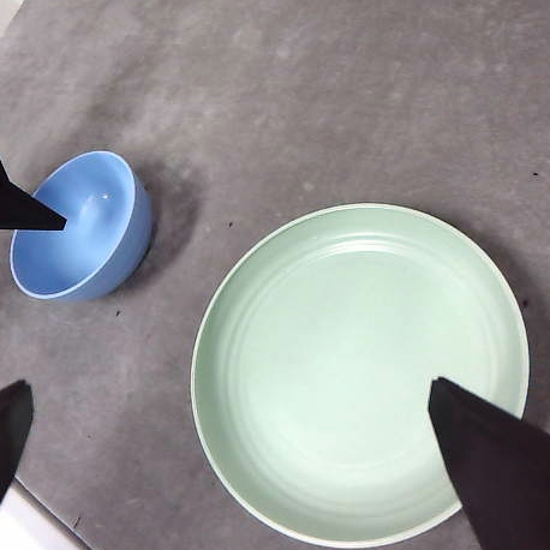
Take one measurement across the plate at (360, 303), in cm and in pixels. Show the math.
True size ≈ 19.6 cm
Edge pixels: (261, 519), (449, 226)
Apparent size = √((449 - 261)² + (519 - 226)²) = 348 px
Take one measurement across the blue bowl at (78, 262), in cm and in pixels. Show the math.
True size ≈ 12.7 cm
Edge pixels: (51, 298), (122, 159)
Apparent size = √((122 - 51)² + (298 - 159)²) = 156 px
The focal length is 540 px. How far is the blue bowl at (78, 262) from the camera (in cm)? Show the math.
Depth = focal length · true size / apparent size = 540 · 12.7 / 156 = 44.0 cm
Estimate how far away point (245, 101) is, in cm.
48.0
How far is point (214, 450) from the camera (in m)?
0.327
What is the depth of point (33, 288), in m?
0.436
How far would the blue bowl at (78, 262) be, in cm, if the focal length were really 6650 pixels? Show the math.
Depth = focal length · true size / apparent size = 6650 · 12.7 / 156 = 541.4 cm
